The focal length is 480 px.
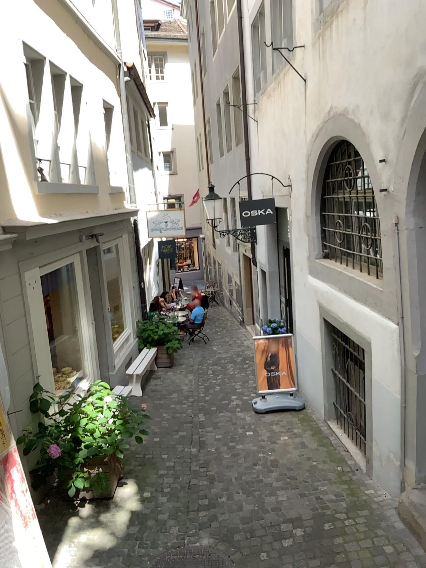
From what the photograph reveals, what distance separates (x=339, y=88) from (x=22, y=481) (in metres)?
4.30

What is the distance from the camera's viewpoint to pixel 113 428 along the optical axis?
492 cm

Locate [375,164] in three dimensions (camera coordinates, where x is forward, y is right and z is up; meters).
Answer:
(4.03, 1.37, 1.00)

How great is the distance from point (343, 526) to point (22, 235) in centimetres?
409

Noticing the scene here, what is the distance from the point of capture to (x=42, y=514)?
463 cm

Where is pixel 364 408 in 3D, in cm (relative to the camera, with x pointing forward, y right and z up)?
(489, 154, -129)

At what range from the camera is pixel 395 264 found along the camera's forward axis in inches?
161

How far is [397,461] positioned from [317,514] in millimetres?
883

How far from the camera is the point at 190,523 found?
450cm

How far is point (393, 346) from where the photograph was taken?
4.26 metres

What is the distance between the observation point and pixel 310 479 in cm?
498

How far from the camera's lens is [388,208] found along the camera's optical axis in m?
3.98

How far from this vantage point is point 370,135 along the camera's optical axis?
4.08 meters

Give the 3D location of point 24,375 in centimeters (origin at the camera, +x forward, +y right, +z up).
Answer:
(482, -192, -94)

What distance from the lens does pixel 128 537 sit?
433 centimetres

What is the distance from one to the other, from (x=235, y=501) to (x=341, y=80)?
14.0 feet
